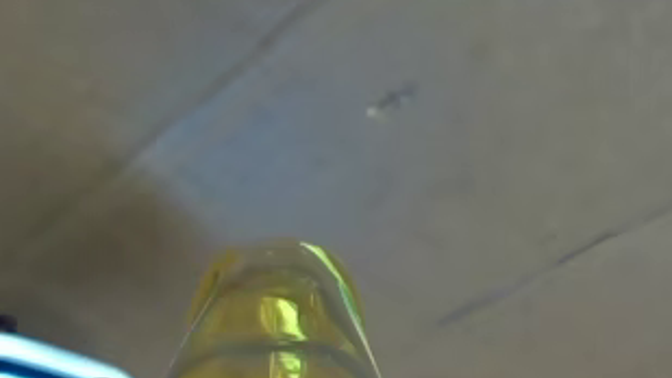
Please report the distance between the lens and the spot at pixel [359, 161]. 0.269 m
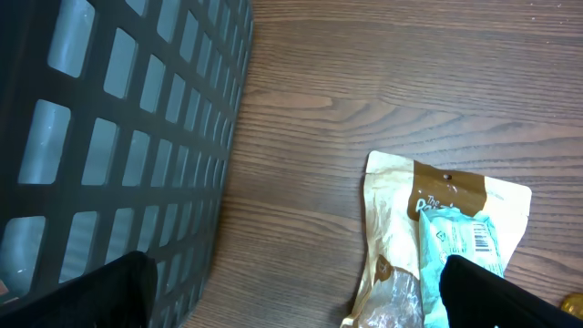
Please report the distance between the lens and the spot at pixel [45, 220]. 0.093 m
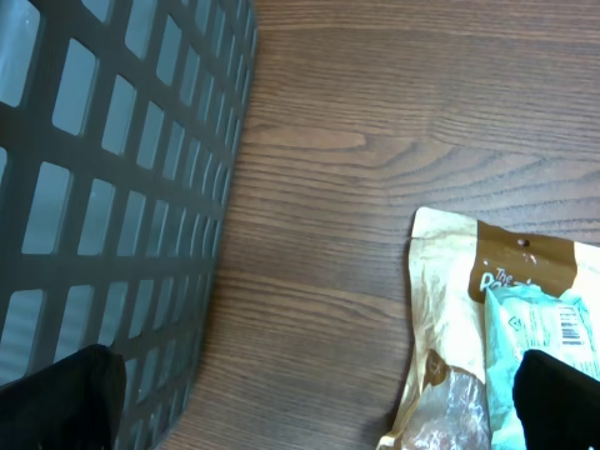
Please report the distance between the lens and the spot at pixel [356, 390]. 0.298 m
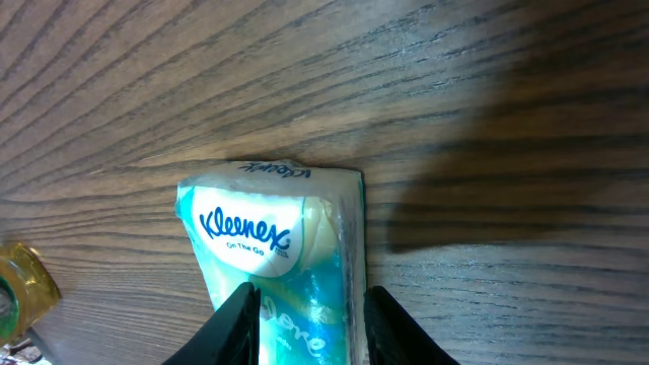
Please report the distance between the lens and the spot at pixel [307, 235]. 0.083 m
